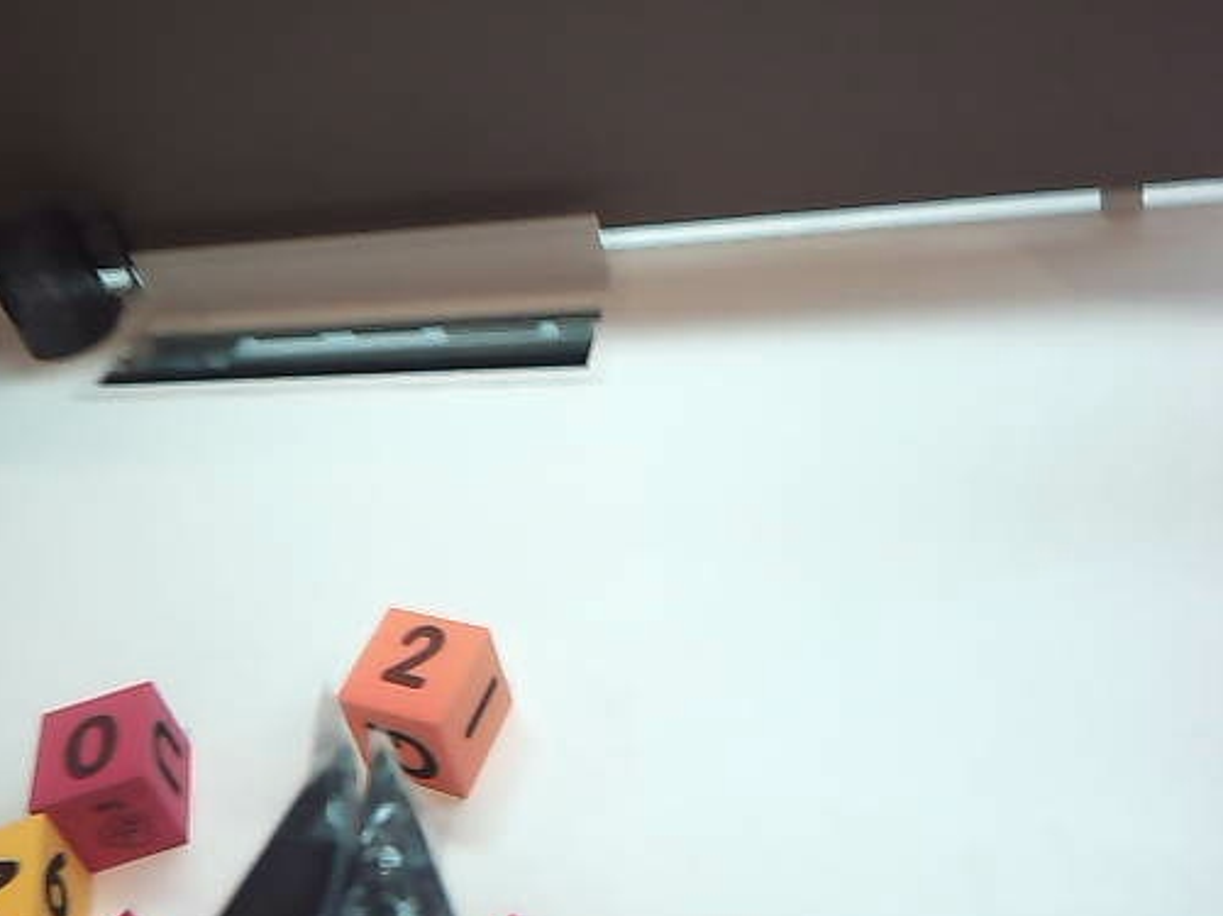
Does the orange cube fit in 20 centimeters of space side to side? Reply YES or NO.
YES
Can you tell how far the orange cube is from the camera?
45.4 centimeters
